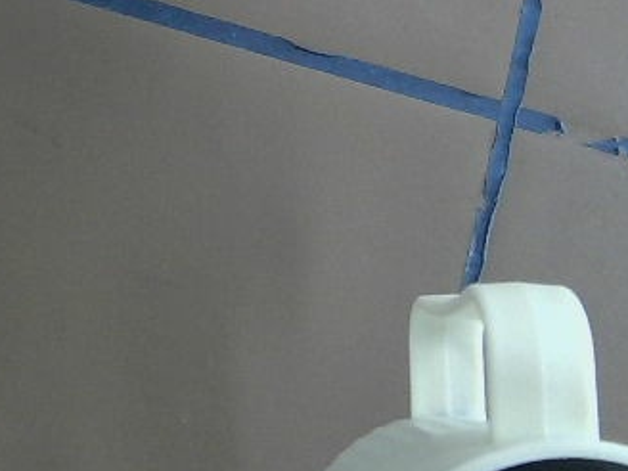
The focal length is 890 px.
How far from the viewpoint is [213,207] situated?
1.279 ft

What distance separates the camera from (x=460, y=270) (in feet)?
1.37

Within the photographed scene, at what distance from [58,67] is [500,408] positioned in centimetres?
26.0

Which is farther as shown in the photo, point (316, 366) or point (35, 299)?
point (316, 366)

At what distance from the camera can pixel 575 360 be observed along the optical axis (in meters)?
0.19

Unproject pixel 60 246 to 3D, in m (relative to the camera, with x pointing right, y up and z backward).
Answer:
(-0.109, -0.005, -0.375)

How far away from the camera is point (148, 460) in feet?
1.26

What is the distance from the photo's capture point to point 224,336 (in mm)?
392

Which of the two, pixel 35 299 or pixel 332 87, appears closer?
pixel 35 299

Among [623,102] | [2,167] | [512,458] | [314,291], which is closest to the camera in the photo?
[512,458]

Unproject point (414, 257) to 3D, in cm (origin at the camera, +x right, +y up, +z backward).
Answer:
(4.6, -1.0, -41.1)

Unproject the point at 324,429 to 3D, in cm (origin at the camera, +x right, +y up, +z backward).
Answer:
(0.4, -8.7, -40.4)

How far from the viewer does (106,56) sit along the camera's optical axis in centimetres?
37.8

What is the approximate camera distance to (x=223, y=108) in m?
0.39

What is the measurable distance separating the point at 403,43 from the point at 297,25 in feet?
0.16

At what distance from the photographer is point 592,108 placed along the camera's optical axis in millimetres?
430

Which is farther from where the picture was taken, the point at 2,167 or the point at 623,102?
the point at 623,102

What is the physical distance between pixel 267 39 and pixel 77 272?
133 mm

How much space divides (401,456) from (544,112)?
267 mm

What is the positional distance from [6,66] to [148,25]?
0.06m

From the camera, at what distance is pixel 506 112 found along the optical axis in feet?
1.38

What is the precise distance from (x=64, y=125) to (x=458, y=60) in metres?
0.18

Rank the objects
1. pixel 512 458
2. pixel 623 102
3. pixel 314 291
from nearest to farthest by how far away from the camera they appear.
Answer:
1. pixel 512 458
2. pixel 314 291
3. pixel 623 102
